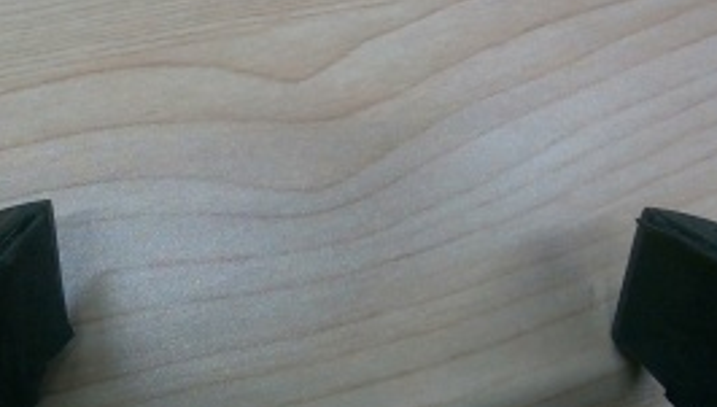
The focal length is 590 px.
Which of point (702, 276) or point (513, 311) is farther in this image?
point (513, 311)

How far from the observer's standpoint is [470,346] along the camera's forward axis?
110mm

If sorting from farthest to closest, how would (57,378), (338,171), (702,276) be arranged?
(338,171)
(57,378)
(702,276)

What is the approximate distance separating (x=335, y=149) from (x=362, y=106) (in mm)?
12

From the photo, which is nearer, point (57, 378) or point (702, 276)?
point (702, 276)

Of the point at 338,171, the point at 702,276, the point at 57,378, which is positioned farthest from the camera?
the point at 338,171

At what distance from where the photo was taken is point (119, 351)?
0.329ft

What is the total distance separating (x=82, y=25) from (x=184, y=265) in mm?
62

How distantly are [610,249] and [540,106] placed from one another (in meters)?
0.033

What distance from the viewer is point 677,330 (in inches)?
3.14

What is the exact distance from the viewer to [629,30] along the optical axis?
141 millimetres

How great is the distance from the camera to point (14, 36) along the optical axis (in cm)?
12.2

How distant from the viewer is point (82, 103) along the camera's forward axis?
0.384ft

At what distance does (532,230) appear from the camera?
120 millimetres

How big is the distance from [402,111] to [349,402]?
6.0 centimetres

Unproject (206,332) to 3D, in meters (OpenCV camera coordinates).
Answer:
(-0.028, 0.024, 0.104)

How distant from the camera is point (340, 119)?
12.3 cm

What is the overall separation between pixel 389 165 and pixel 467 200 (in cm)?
1.7

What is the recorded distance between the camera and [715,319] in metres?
0.073

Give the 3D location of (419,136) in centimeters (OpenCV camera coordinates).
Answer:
(1.2, -1.4, 12.4)

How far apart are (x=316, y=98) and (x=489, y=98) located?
0.037 metres

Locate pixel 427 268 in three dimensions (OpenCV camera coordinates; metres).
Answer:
(0.013, 0.012, 0.114)
